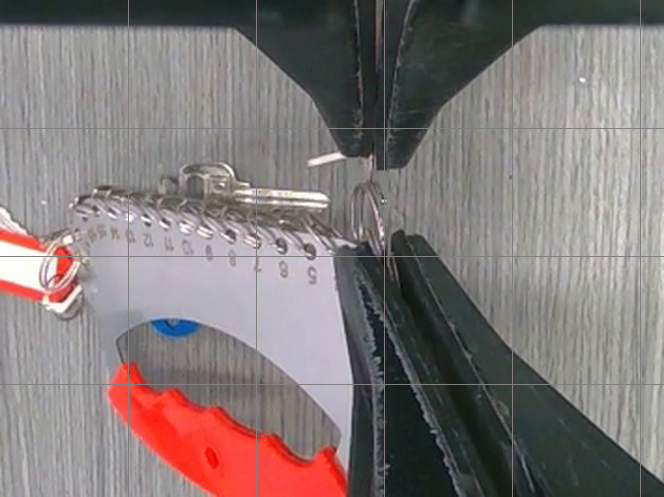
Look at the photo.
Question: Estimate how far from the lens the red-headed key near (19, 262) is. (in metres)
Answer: Looks like 0.280 metres.

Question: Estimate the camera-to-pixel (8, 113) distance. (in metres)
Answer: 0.276 metres from the camera.

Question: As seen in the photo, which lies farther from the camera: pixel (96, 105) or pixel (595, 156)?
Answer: The more distant is pixel (96, 105).

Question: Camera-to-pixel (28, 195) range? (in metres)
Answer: That's 0.278 metres.

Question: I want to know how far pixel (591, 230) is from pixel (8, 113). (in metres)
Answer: Just about 0.214 metres.

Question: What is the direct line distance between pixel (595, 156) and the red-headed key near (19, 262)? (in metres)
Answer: Somewhere around 0.211 metres.

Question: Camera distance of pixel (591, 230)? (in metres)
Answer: Pixel (591, 230) sits about 0.234 metres away.

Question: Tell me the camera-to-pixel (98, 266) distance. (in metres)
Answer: The camera is 0.254 metres from pixel (98, 266).

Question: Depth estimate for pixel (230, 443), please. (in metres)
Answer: Its depth is about 0.216 metres.

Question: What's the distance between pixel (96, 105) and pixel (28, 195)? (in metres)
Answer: I'd say 0.044 metres.

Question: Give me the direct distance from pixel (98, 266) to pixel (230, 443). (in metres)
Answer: About 0.081 metres, straight-line.

